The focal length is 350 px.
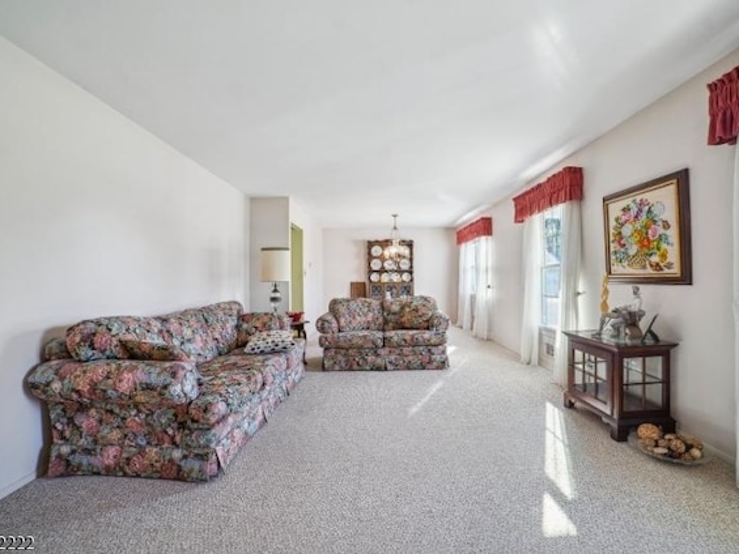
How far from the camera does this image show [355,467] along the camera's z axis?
211 cm

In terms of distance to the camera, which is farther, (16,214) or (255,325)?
(255,325)

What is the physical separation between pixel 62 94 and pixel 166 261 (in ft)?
4.70

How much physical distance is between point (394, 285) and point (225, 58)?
6.71m

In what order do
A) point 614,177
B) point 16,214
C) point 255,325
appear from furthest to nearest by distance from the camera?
point 255,325
point 614,177
point 16,214

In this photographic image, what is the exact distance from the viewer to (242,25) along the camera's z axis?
1.73 metres

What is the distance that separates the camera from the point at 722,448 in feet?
6.63

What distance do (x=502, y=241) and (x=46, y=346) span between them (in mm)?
5436

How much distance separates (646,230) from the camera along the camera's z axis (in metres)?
2.55

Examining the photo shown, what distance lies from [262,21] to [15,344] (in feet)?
7.06

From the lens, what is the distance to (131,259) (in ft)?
9.17

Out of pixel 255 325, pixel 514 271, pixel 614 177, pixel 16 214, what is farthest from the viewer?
pixel 514 271

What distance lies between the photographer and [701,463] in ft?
6.43

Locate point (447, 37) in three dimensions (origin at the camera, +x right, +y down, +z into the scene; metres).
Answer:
(0.41, -1.25, 1.79)

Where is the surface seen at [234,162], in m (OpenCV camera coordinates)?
(-1.43, -1.22, 3.75)

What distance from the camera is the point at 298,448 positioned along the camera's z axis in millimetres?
2359

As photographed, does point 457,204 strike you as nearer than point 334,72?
No

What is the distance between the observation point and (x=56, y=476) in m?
2.05

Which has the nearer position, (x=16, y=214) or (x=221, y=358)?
(x=16, y=214)

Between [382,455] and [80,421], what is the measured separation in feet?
5.82

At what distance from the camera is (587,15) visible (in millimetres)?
1623

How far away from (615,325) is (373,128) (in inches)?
96.8

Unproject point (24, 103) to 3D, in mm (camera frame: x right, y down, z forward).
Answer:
(-1927, -969, 2005)
